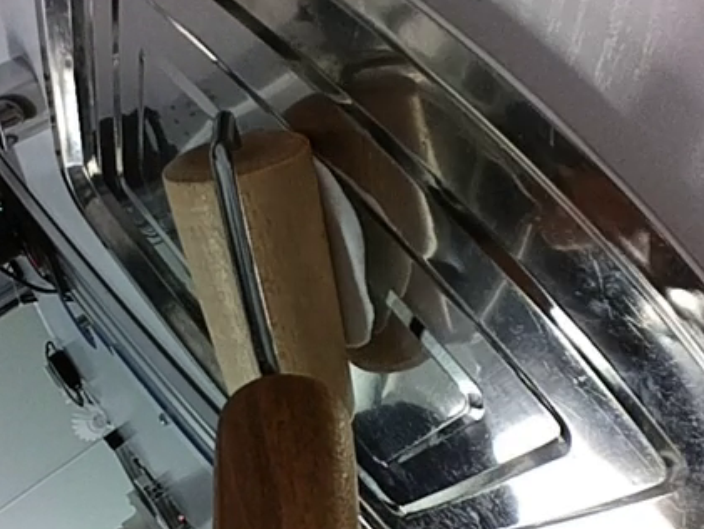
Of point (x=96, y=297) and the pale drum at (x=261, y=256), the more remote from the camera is point (x=96, y=297).
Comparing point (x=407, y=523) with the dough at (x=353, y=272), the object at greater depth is point (x=407, y=523).
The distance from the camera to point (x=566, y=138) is 10 centimetres.
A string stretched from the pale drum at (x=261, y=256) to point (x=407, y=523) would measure 15 centimetres.
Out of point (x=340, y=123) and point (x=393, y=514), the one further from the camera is point (x=393, y=514).
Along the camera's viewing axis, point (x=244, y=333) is 15 centimetres out.
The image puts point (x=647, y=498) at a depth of 12 centimetres.
